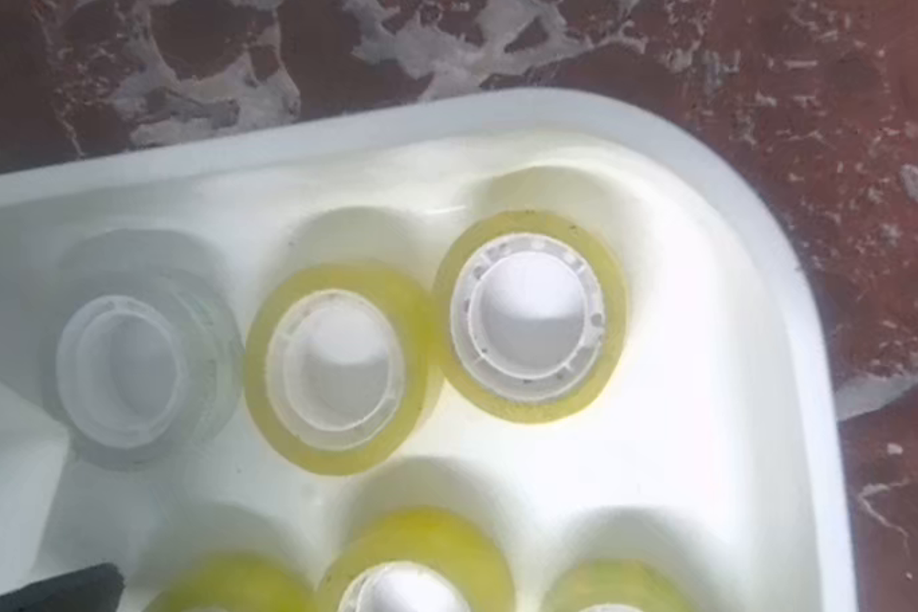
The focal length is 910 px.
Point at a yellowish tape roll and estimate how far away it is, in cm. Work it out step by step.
Position in the image: (530, 281)
Endpoints: (439, 316), (626, 316)
Size in the image = 626 − 439 = 187 px
True size ≈ 4.3 cm
Depth = focal length × true size / size in the image = 910 × 4.3 / 187 = 20.9 cm
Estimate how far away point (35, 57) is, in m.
0.240
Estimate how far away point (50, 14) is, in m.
0.238
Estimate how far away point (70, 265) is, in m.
0.242
